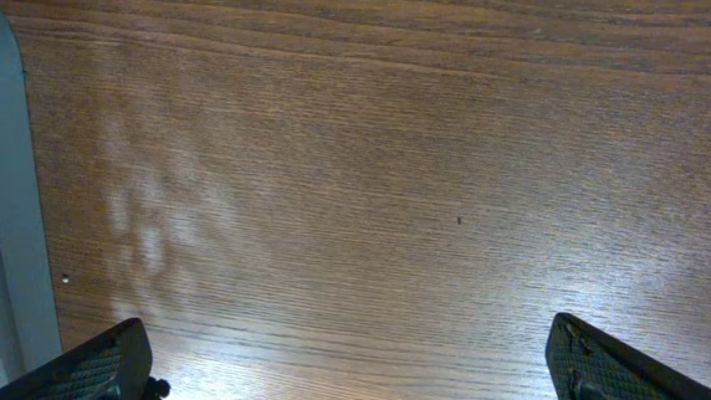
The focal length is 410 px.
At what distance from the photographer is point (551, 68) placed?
145 mm

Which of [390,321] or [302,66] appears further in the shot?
[390,321]

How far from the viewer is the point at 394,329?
207mm

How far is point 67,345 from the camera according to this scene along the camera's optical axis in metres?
0.260

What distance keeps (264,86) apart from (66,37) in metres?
0.092

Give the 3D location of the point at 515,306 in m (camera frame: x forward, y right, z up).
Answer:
(0.189, 0.075, -0.050)

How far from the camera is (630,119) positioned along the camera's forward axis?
148 mm

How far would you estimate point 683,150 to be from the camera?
0.488 ft

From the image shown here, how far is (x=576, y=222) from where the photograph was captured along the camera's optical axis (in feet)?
0.550

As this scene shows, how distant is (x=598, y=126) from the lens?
0.493ft

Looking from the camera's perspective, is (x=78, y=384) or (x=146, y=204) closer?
(x=78, y=384)

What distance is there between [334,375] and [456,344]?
7.2 cm

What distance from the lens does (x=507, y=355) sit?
20.2cm

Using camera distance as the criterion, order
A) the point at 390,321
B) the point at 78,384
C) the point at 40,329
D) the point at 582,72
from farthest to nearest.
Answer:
the point at 40,329
the point at 390,321
the point at 582,72
the point at 78,384

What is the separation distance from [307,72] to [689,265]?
176mm

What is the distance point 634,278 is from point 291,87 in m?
0.167

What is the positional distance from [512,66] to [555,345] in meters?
0.099

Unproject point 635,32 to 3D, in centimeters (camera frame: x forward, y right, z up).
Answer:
(13.6, 9.5, 5.7)

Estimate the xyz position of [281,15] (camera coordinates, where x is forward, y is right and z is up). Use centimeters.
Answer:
(15.4, -2.8, 7.1)

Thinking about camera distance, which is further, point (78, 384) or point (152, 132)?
point (152, 132)

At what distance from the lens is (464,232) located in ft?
0.586

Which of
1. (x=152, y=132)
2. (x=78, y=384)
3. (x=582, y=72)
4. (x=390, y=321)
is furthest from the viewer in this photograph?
(x=390, y=321)
